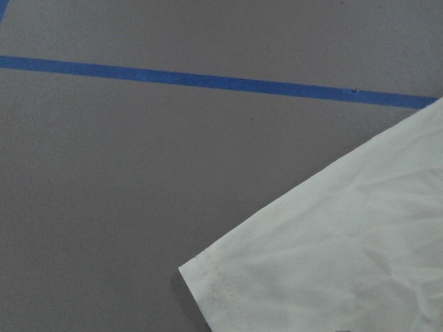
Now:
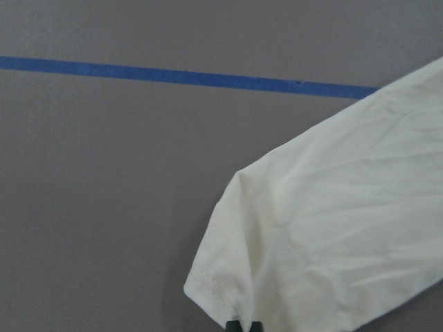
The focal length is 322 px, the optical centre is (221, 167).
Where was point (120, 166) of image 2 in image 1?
[181, 173]
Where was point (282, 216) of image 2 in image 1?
[353, 225]
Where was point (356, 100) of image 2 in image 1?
[414, 110]
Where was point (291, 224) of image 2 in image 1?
[364, 233]
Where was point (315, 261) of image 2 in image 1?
[392, 272]
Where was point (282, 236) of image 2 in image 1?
[356, 246]
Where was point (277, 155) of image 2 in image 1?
[342, 162]
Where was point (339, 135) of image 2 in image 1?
[403, 143]
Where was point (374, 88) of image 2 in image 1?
[430, 98]
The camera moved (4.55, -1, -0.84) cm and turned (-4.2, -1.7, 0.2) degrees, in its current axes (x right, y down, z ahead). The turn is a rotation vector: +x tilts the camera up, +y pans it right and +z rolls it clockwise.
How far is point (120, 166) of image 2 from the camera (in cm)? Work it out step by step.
Same point in image 1: (181, 173)
Lens distortion: small
Without the rotation = (181, 173) rotated by (4.2, 1.7, -0.2) degrees = (191, 150)
Disparity in x = 191 − 120 = 71 px
Pixels from centre = 191 − 221 = -30 px
Depth = (focal length × move right − pixels from centre × move ahead) ÷ disparity = (322 × 4.55 − (-30) × (-0.84)) ÷ 71 = (1465.1 − 25.2) ÷ 71 = 1439.9 ÷ 71 = 20.3 cm
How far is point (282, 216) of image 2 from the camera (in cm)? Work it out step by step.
Same point in image 1: (353, 225)
Lens distortion: small
Without the rotation = (353, 225) rotated by (4.2, 1.7, -0.2) degrees = (363, 201)
Disparity in x = 363 − 282 = 81 px
Pixels from centre = 363 − 221 = 142 px
Depth = (focal length × move right − pixels from centre × move ahead) ÷ disparity = (322 × 4.55 − 142 × (-0.84)) ÷ 81 = (1465.1 − (-119.28)) ÷ 81 = 1584.38 ÷ 81 = 19.6 cm
